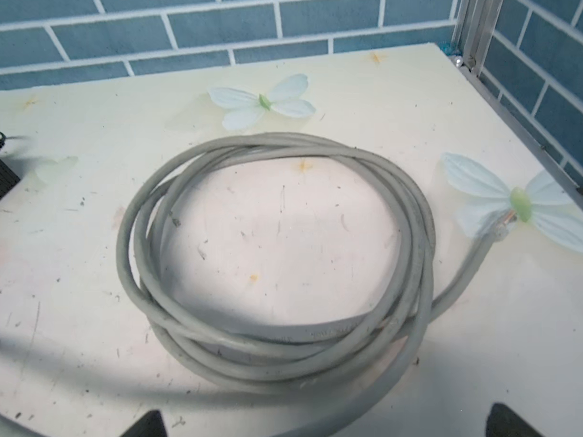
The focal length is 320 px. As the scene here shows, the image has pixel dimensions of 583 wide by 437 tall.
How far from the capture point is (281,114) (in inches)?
12.54

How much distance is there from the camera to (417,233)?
0.621 feet

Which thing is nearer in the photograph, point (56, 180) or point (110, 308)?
point (110, 308)

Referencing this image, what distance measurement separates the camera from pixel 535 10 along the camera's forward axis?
0.327m

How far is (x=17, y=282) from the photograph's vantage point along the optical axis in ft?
0.716

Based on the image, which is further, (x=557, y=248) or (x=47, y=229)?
(x=47, y=229)

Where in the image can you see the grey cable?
(276, 350)

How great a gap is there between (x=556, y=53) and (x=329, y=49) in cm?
24.8

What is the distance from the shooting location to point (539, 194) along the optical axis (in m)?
0.219

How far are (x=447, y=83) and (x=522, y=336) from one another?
0.260 m

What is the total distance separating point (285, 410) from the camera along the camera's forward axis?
14.9cm

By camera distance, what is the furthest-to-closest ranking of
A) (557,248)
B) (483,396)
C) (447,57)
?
(447,57) > (557,248) > (483,396)

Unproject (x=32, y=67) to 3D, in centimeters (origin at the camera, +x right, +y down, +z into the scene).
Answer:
(-30.1, -16.4, 42.0)

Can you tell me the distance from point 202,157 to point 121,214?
0.070 meters

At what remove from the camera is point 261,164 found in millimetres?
271

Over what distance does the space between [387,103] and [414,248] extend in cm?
18.1

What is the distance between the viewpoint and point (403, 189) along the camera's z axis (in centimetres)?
21.6

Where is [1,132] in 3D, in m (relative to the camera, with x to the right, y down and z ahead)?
(-0.252, -0.069, 0.313)
